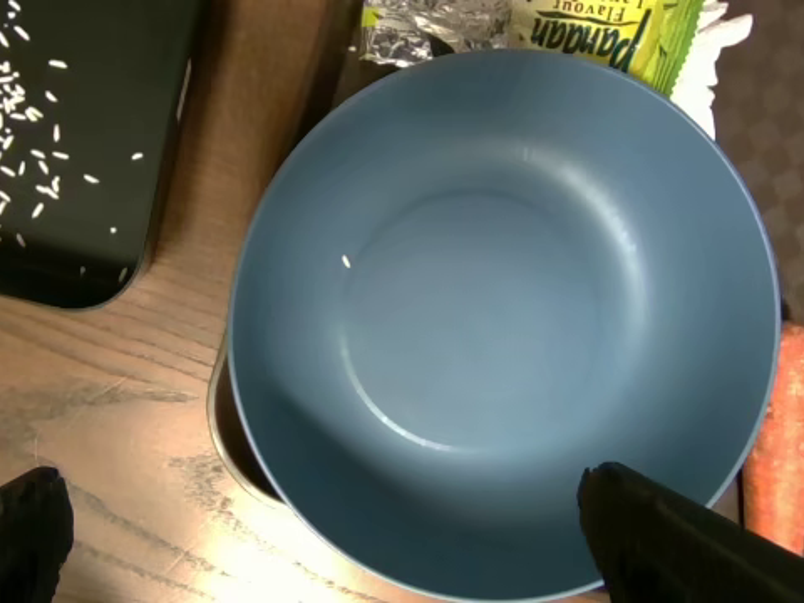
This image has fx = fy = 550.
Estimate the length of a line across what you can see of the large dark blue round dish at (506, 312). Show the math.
Real size ~ 20.0 cm
Opposite edges: (230, 324), (778, 324)
Size in pixels = 778 - 230 = 548 px
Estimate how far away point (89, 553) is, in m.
0.24
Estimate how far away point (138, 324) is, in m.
0.24
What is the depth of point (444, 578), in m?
0.20
